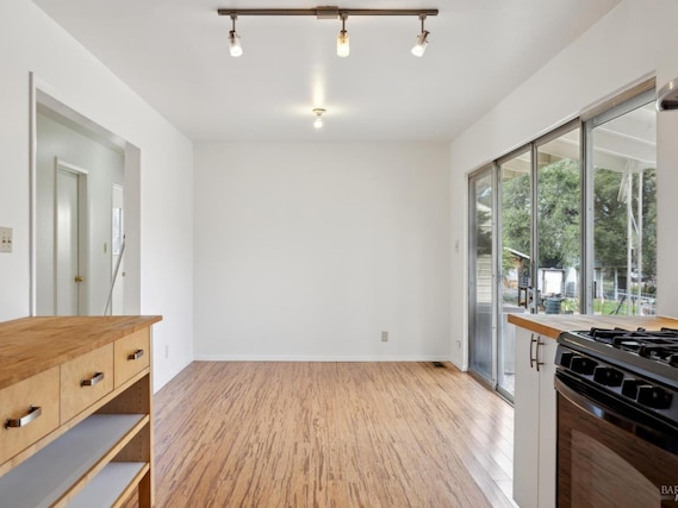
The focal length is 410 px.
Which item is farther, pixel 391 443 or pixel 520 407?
pixel 391 443

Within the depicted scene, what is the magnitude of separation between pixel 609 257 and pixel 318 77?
7.35 ft

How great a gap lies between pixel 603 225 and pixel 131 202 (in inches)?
135

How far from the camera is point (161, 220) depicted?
383 centimetres

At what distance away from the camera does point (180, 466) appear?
238 cm

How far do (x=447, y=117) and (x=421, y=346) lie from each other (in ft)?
8.47

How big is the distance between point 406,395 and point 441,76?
2.66 metres

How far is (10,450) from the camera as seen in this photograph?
40.6 inches

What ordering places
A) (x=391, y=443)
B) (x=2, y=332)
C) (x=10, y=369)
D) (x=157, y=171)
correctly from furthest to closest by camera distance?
1. (x=157, y=171)
2. (x=391, y=443)
3. (x=2, y=332)
4. (x=10, y=369)

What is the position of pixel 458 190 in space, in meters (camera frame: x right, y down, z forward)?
(1.33, -0.71, 4.62)

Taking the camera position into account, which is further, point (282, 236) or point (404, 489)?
point (282, 236)

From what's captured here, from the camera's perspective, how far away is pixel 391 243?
486cm

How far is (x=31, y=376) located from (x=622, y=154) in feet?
9.40

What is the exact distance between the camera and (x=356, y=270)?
4861 millimetres

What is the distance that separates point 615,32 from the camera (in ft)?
7.12

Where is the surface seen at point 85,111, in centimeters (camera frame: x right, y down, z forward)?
(-162, -92, 254)

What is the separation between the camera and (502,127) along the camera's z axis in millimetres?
3520

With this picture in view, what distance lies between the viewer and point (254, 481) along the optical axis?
2244 mm

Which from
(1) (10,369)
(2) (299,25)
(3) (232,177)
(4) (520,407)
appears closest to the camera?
(1) (10,369)

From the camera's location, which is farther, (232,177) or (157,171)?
(232,177)

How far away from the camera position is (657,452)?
3.24 ft

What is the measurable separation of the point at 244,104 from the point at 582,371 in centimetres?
319

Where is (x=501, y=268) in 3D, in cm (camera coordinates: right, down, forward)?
(148, 13, 381)
